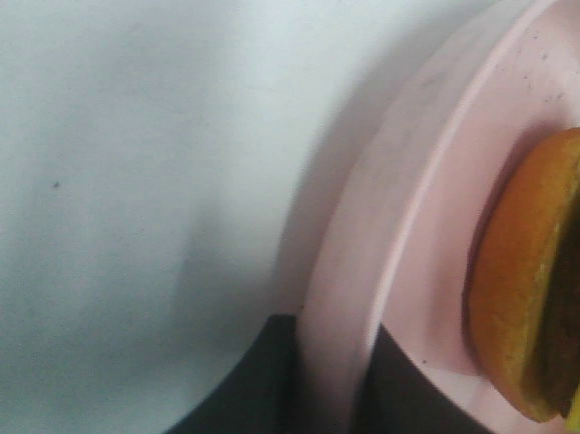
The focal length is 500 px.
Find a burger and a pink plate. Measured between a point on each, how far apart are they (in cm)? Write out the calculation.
Burger: pixel (555, 290), depth: about 14.6 cm
Pink plate: pixel (528, 72), depth: about 15.3 cm
Offset in the image plane: about 6.5 cm
Depth offset = 15.3 - 14.6 = 0.7 cm
Total distance = sqrt(offset in the image plane^2 + depth offset^2) = sqrt(6.5^2 + 0.7^2) = 6.5 cm
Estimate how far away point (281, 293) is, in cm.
12.8
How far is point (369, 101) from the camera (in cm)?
13.5
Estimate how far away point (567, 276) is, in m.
0.144
